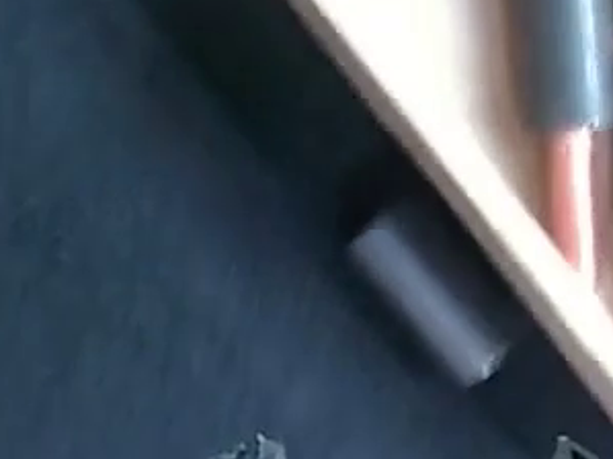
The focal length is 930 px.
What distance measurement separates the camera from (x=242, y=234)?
182 mm

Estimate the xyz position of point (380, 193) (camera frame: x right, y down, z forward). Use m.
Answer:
(0.015, -0.007, 0.184)

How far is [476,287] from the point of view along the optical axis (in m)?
0.179

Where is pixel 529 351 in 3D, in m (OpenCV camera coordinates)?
(0.045, 0.025, 0.187)

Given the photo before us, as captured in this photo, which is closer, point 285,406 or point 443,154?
point 443,154

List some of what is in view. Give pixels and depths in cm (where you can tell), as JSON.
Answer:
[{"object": "box", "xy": [357, 21]}, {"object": "loose black sleeve", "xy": [429, 298], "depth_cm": 17.8}]

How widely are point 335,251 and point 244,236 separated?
0.018 metres

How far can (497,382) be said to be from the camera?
18.7cm

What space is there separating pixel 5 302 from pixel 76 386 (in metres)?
0.021

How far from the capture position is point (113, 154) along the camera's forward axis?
181 millimetres

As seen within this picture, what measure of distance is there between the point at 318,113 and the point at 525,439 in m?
0.078

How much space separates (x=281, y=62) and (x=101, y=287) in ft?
0.182

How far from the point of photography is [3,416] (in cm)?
18.2

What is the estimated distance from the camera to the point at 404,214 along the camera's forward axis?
0.588 ft

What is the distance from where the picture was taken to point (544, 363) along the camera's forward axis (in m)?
0.187

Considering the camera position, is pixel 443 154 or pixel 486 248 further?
pixel 486 248

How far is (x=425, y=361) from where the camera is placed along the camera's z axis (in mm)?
186

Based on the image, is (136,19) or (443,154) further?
(136,19)
